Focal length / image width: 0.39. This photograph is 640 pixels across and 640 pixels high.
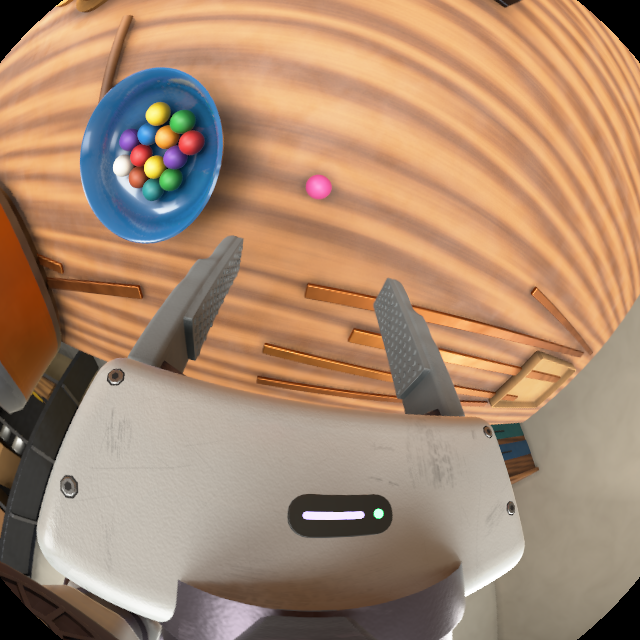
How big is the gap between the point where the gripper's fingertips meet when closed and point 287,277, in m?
0.12

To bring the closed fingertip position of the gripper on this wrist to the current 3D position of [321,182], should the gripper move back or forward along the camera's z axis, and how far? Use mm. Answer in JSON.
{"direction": "forward", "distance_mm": 32}

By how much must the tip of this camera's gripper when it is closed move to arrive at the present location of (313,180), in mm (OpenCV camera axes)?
(-1, -82, 33)

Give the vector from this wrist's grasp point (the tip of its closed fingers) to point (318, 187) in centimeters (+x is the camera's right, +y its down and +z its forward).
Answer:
(0.3, -7.6, 3.4)

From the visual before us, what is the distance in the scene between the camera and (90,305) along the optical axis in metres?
0.27

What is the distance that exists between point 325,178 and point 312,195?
1.8 cm

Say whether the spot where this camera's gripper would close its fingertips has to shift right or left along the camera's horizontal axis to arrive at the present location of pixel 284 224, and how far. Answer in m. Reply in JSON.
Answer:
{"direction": "left", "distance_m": 0.029}

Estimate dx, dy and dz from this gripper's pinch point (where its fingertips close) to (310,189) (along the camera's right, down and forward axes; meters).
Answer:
(-0.004, -0.075, 0.037)

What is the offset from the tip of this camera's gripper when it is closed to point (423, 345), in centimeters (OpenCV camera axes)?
(4.8, 4.0, -4.4)

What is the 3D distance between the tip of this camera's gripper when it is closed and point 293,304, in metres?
0.14

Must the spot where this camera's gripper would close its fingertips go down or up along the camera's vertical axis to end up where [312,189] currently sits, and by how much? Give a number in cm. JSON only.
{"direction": "up", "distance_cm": 7.5}

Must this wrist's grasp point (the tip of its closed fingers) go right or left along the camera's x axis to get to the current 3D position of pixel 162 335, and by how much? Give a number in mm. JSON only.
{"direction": "left", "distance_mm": 42}

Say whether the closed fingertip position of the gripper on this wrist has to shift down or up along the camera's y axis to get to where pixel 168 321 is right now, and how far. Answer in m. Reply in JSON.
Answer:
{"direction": "down", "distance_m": 0.030}

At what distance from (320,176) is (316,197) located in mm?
18

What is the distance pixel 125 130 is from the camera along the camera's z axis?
12.1 cm

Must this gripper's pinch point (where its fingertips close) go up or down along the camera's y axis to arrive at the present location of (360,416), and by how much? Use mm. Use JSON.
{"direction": "down", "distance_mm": 50}

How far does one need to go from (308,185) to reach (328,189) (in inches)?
0.65

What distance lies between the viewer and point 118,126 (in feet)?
0.39

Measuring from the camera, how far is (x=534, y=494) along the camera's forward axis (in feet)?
4.24

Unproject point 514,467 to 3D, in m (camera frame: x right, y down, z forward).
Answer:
(1.697, 1.287, 1.408)
